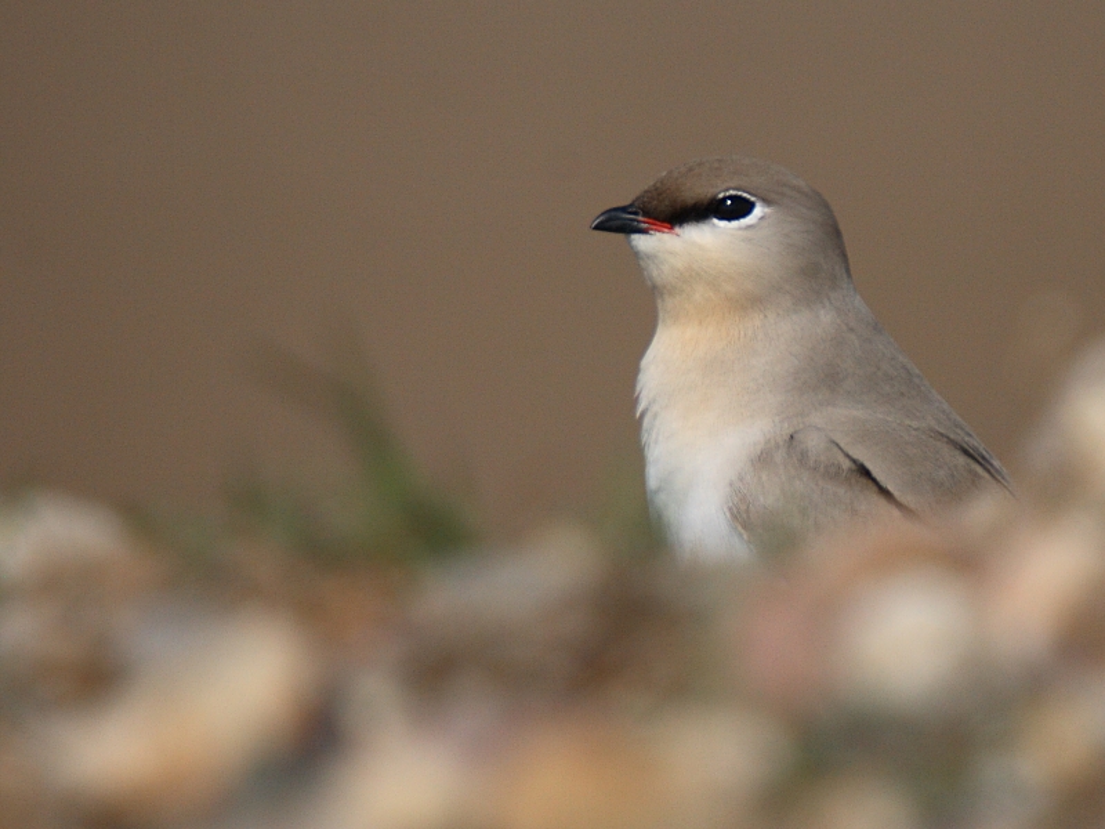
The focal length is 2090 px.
Question: what depth is the bird at (778, 372) at
(A) 33.0 cm
(B) 15.2 cm
Answer: A

